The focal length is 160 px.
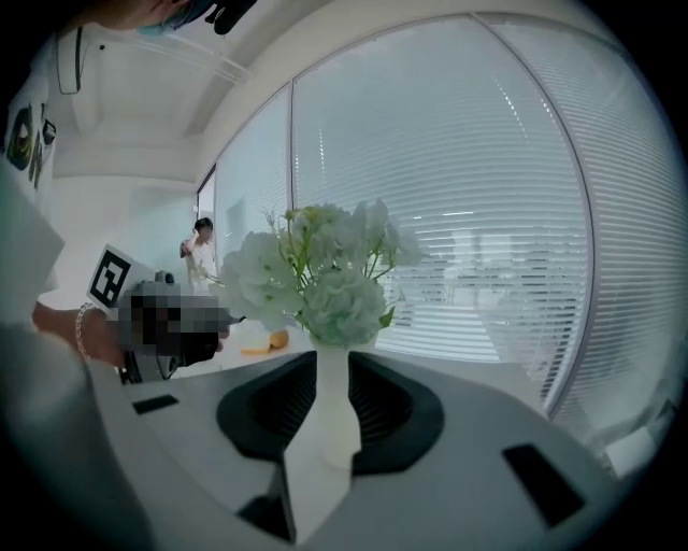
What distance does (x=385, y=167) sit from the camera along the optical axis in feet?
1.629

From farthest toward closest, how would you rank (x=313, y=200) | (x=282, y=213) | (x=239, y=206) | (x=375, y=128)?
1. (x=239, y=206)
2. (x=282, y=213)
3. (x=313, y=200)
4. (x=375, y=128)

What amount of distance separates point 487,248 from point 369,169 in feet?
1.532

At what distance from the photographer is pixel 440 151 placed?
1.298 feet

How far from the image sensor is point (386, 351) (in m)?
0.536

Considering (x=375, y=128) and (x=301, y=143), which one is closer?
(x=375, y=128)

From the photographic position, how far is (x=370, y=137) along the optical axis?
0.506 meters

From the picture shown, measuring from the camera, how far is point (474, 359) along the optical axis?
400 millimetres

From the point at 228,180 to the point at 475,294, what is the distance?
5.770ft

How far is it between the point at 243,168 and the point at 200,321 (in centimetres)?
131.0

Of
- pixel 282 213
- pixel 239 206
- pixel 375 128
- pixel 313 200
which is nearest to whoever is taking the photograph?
pixel 375 128

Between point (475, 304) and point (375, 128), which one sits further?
point (375, 128)

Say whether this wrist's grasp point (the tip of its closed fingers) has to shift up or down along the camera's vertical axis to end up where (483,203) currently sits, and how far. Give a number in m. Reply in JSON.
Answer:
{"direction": "up", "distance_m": 0.251}

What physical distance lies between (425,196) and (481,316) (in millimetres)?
407

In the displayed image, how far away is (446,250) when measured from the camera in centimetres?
43.4

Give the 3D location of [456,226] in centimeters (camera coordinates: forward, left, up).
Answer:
(41.1, -33.6, 13.6)

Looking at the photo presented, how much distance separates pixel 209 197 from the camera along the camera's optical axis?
1.713 meters

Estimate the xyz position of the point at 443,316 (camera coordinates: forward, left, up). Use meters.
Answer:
(0.455, -0.320, -0.139)

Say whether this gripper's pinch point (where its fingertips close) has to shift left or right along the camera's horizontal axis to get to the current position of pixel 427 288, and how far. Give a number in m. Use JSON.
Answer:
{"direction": "right", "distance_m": 0.276}

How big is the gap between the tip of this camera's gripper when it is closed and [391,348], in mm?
519

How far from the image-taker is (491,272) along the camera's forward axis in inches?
14.55

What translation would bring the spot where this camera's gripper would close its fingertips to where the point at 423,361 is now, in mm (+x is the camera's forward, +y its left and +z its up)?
(347, -268, -231)

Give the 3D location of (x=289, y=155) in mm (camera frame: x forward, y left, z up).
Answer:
(716, 272, 609)

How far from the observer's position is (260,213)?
880 mm

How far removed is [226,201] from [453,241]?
1573mm

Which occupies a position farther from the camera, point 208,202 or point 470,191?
point 208,202

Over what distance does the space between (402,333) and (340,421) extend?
1.142 ft
